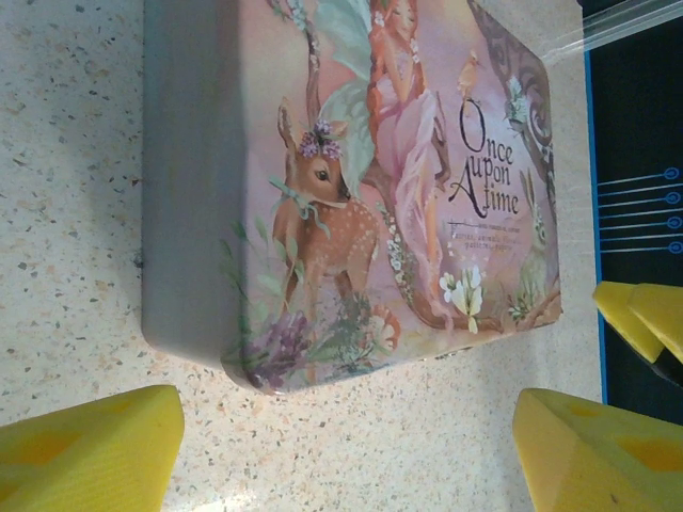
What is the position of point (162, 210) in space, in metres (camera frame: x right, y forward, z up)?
(-0.068, 0.158, 0.017)

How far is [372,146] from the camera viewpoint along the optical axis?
0.153 m

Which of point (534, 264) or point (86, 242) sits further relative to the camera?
point (534, 264)

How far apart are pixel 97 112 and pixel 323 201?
0.107 meters

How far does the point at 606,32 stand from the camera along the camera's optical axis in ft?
2.166

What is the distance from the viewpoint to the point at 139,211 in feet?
0.580

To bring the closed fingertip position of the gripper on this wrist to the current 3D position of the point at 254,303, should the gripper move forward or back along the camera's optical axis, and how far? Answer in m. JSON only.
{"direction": "forward", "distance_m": 0.020}

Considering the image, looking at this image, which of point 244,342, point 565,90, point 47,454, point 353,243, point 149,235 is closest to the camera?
point 47,454

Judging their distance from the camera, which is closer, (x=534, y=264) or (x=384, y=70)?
(x=384, y=70)

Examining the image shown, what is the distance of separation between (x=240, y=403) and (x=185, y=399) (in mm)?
29

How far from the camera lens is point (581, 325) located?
56.0 centimetres

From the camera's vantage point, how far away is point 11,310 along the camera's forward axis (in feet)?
0.476

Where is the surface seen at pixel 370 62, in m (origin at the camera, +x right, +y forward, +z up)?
(0.011, 0.155, 0.072)

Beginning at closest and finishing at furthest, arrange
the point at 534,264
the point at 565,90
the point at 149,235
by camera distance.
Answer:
the point at 149,235
the point at 534,264
the point at 565,90

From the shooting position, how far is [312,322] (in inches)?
5.01

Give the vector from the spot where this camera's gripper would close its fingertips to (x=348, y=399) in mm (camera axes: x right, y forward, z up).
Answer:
(3, 161, -54)

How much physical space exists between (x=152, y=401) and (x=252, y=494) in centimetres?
15.5

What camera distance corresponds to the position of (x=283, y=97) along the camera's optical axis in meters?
0.124

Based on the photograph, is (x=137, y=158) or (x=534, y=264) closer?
(x=137, y=158)

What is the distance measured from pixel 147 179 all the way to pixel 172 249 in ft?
0.145

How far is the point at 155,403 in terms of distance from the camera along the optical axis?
0.267 ft

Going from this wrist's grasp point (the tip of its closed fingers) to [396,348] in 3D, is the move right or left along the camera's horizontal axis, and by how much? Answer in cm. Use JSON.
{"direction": "right", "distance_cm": 1.9}

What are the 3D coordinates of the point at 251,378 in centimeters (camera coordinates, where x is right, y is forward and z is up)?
(-2.4, 11.2, -3.3)

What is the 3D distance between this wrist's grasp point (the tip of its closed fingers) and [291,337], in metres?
0.034

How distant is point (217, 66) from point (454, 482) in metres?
0.339

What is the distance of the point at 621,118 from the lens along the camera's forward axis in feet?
2.172

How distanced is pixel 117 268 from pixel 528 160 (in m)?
0.232
